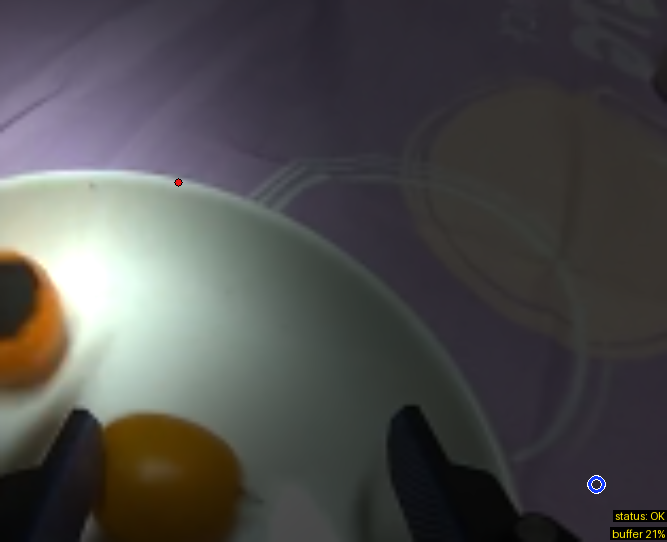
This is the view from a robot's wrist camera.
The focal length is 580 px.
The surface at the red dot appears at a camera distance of 18 cm.
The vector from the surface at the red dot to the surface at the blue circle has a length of 17 cm.
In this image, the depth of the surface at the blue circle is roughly 16 cm.
